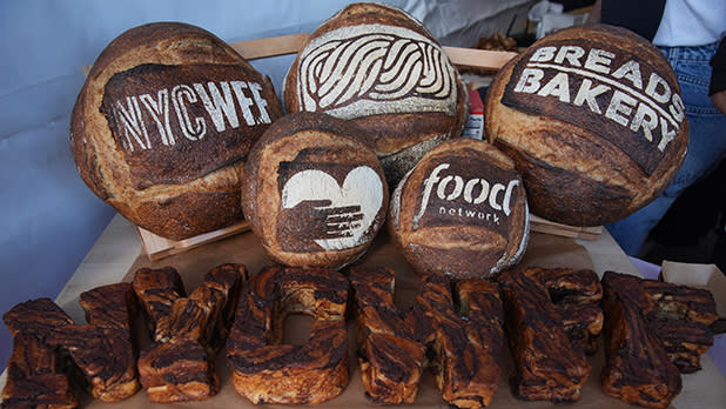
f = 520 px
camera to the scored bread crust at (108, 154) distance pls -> Estimated at 0.700 m.
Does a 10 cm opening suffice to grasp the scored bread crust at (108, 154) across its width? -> nope
